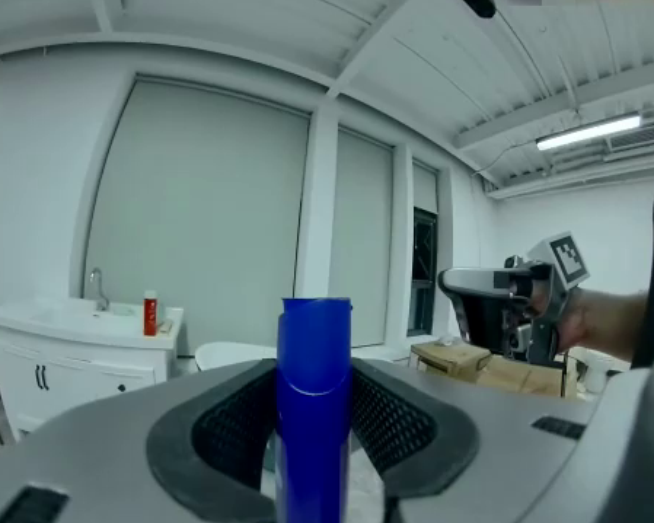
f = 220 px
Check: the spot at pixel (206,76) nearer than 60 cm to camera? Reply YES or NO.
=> NO
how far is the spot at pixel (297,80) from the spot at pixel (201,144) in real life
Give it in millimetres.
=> roughly 1012 mm
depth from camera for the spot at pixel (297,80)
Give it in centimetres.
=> roughly 157.8 cm
